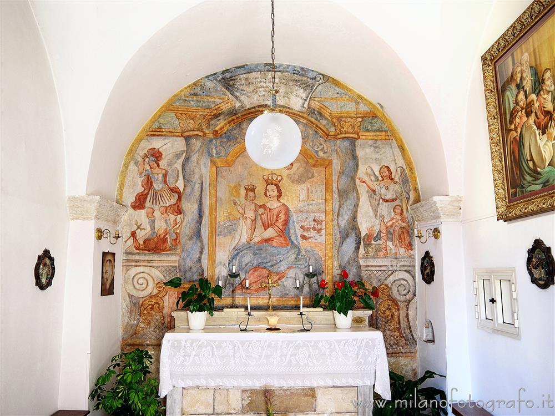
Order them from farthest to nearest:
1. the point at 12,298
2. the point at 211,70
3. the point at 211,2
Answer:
the point at 211,70 > the point at 211,2 > the point at 12,298

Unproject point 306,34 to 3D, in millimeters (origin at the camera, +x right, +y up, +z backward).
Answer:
(347, 2067, -5605)

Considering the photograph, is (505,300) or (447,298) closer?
(505,300)

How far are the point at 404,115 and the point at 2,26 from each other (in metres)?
4.40

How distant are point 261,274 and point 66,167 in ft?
8.92

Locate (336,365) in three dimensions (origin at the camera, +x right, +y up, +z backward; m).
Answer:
(0.67, -1.77, -5.30)

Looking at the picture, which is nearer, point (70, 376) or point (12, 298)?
point (12, 298)

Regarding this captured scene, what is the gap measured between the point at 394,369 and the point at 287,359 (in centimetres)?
169

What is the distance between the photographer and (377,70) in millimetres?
5676

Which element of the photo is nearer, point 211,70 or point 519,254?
point 519,254

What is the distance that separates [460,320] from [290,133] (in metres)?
3.01

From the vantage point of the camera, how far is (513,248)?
423cm

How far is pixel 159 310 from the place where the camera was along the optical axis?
6.14 meters

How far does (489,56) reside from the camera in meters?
4.49

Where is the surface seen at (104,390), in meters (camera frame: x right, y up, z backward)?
(-1.92, -2.03, -5.21)

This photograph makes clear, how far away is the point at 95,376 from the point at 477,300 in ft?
14.1

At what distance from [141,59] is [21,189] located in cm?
193

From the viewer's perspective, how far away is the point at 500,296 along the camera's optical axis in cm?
458

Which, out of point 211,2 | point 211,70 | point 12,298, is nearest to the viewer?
point 12,298

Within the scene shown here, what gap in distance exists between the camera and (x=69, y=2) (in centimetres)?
464

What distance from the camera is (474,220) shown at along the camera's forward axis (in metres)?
5.10

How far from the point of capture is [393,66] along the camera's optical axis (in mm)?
5355

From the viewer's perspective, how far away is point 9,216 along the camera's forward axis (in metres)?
4.01
